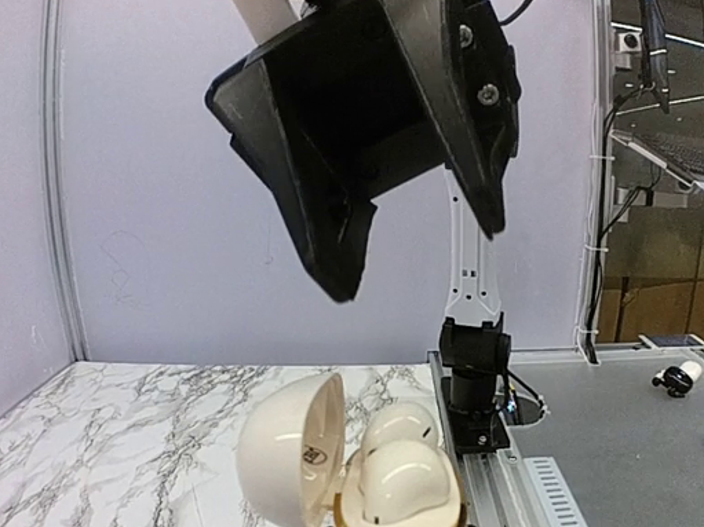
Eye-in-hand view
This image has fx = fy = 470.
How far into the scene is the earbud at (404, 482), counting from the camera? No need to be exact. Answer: About 7 centimeters.
